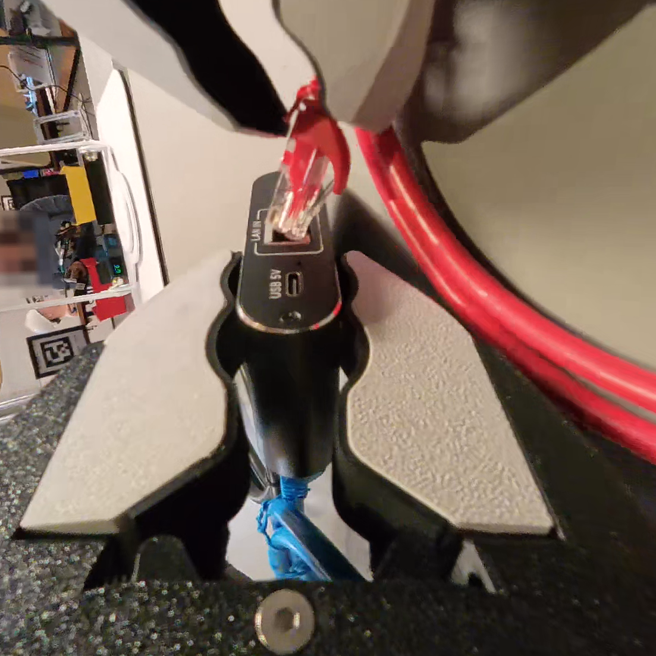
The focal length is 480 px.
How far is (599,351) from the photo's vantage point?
9.0cm

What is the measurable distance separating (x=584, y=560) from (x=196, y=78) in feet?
0.323

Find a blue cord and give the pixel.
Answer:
(287, 528)

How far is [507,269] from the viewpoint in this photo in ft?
0.348

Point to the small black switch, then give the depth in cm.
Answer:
(290, 299), 9.9 cm

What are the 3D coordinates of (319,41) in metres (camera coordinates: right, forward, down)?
(-0.002, 0.074, -0.047)

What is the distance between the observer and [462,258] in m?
0.106

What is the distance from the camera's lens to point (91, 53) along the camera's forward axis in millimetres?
424

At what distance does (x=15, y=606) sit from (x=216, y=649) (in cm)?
2.5

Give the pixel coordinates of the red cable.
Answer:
(600, 363)

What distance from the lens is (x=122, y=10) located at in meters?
0.075

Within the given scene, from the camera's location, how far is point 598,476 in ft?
0.243

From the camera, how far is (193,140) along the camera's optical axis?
0.818ft

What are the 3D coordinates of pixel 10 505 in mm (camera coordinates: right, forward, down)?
(-43, 63, 23)

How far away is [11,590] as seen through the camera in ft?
0.181
